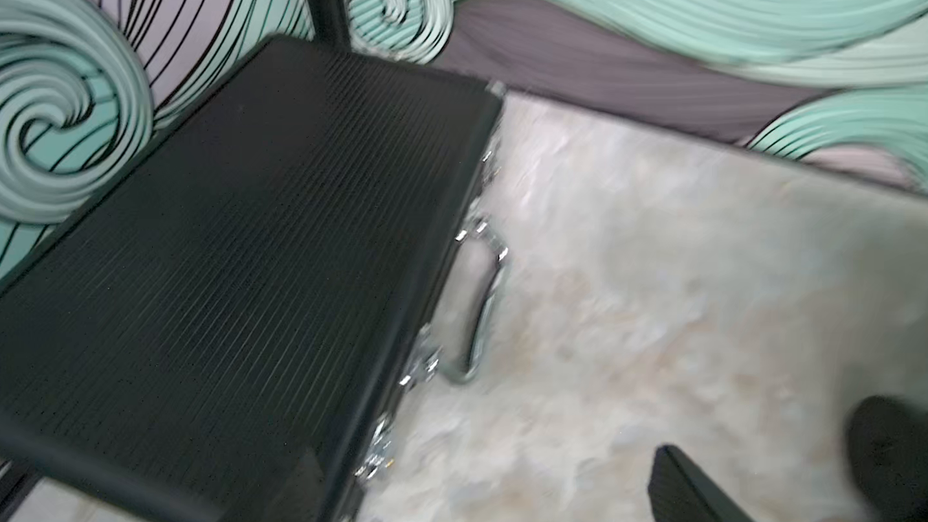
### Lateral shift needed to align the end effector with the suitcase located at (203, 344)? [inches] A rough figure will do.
5 in left, more or less.

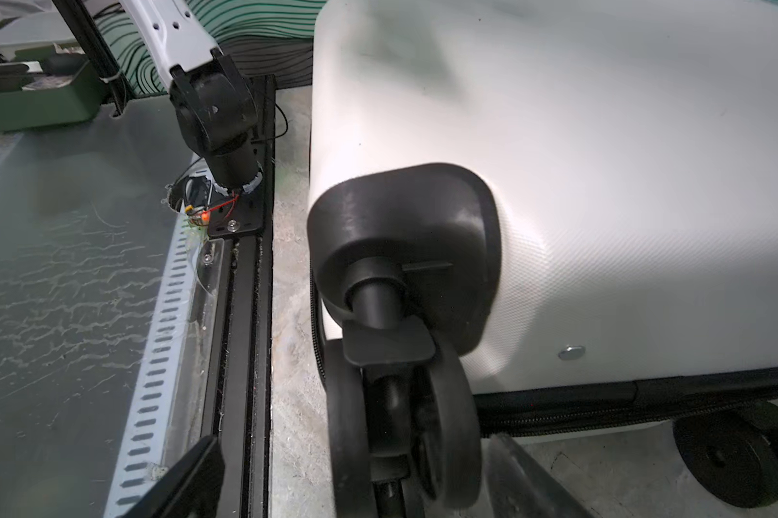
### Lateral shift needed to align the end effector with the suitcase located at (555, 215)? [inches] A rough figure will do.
3 in right, more or less.

